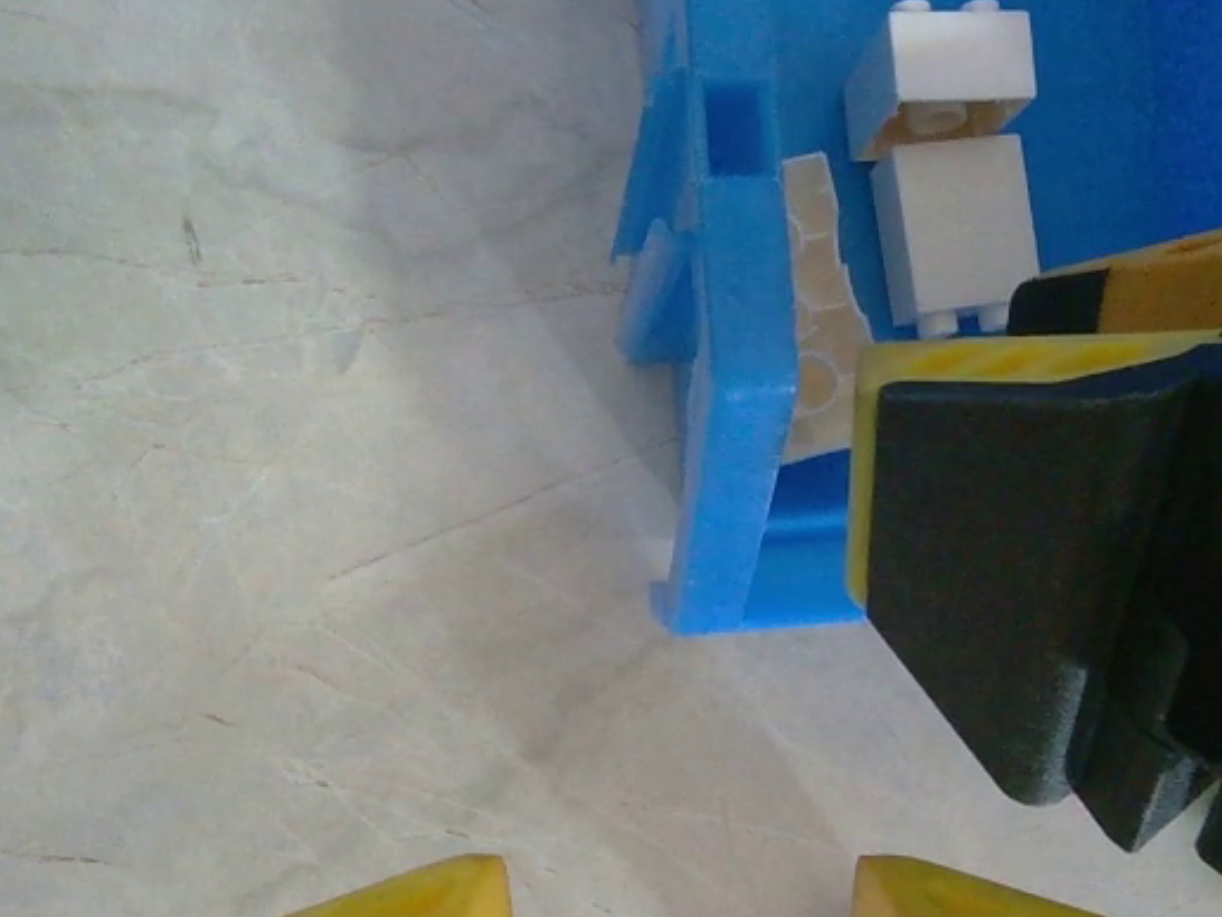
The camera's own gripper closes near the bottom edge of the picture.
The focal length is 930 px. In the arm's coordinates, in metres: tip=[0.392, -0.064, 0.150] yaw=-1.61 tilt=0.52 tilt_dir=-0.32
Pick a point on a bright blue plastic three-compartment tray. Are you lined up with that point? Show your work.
Bright blue plastic three-compartment tray: pixel (1199, 103)
Going straight down, the gripper lands at: (590, 728)
Offset right in the picture ≈ 0.143 m
Offset up in the picture ≈ 0.148 m
Picture right, in the arm's axes = (cos(yaw), sin(yaw)) = (cos(-1.61), sin(-1.61)) = (-0.039, -0.999)
Picture up, in the arm's axes = (-sin(yaw), cos(yaw)) = (0.999, -0.039)
Move = offset right * picture right + offset up * picture up = 0.143 * (-0.039, -0.999) + 0.148 * (0.999, -0.039) = (0.142, -0.149) m
New position = tip + move = (0.392, -0.064) + (0.142, -0.149) = (0.534, -0.213) m
Length of the move = sqrt(0.142^2 + (-0.149)^2) = 0.206 m
Lined up (within 0.02 m)? 0.206 >= 0.02, so no
